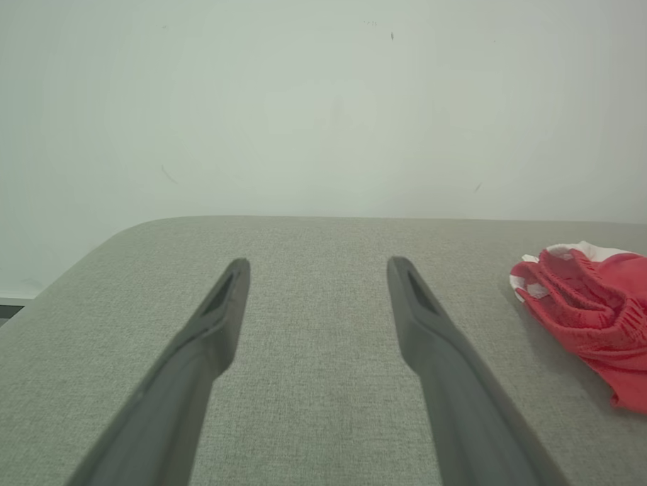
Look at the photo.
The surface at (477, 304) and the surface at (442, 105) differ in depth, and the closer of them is the surface at (477, 304).
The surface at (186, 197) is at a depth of 68cm.
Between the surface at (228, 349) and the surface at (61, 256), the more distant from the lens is the surface at (61, 256).
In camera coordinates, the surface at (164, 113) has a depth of 62cm.
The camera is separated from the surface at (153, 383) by 6cm.
